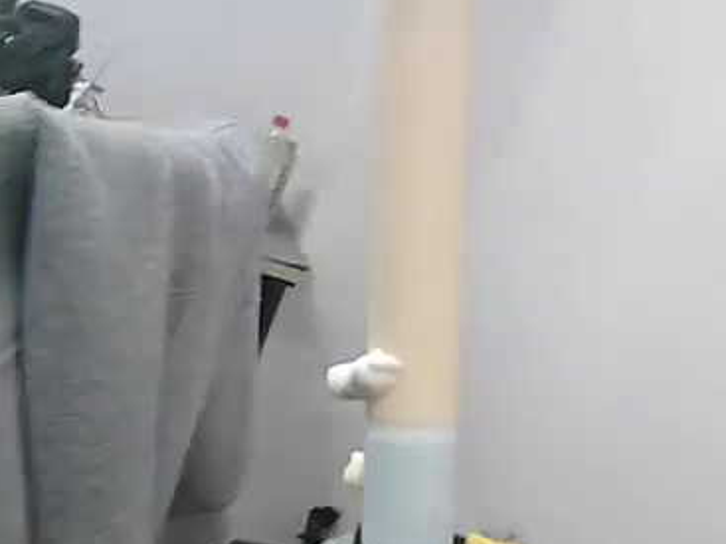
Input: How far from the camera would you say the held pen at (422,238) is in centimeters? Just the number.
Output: 13.8
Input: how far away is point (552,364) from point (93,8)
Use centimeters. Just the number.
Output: 109.9
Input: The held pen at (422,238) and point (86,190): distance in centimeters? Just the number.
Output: 28.3
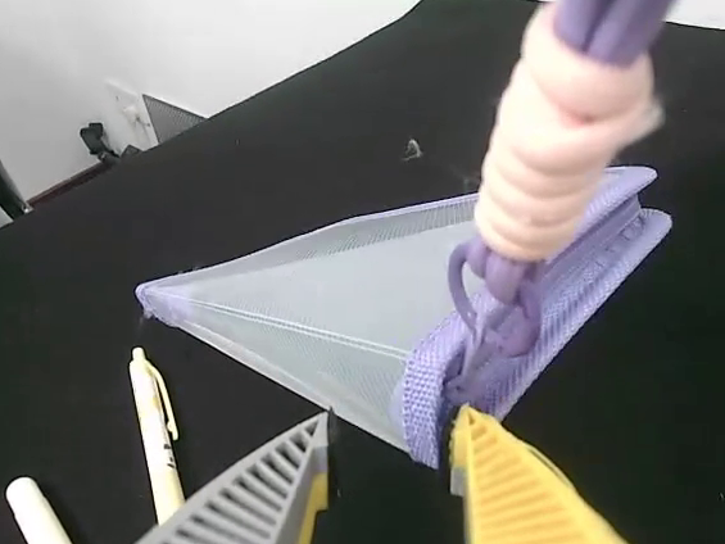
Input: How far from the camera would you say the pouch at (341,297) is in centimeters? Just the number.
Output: 26.4
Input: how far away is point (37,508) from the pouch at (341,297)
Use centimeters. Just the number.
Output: 14.6
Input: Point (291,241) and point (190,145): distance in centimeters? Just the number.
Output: 15.5
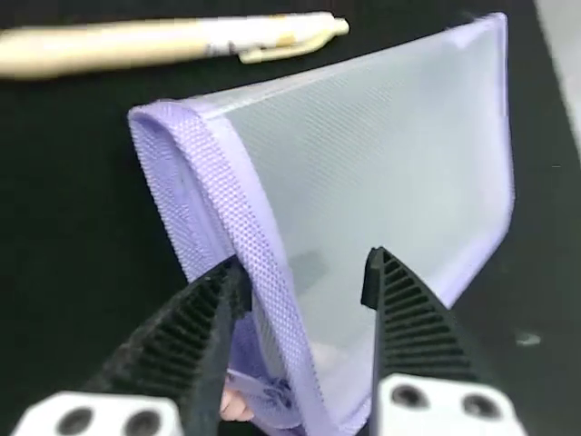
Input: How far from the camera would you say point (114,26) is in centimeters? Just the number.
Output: 14.1
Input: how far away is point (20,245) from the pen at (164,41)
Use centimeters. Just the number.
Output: 8.4
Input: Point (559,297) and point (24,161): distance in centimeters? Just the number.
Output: 36.4
